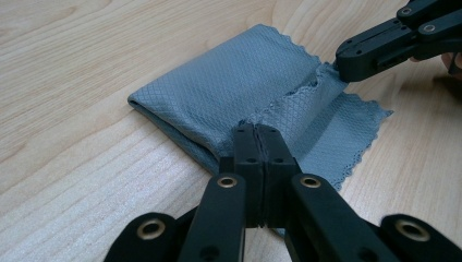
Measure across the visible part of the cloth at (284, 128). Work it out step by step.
True size ≈ 11.9 cm
Edge pixels: (194, 59), (345, 176)
Apparent size = √((345 − 194)² + (176 − 59)²) = 191 px
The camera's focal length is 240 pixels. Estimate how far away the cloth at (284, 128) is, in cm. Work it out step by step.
Distance = focal length × true size / apparent size = 240 × 11.9 / 191 = 15.0 cm
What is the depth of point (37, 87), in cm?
13.9
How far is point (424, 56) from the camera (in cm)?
13.8
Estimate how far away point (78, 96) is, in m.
0.14
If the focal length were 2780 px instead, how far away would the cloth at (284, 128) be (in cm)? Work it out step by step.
Distance = focal length × true size / apparent size = 2780 × 11.9 / 191 = 173.2 cm
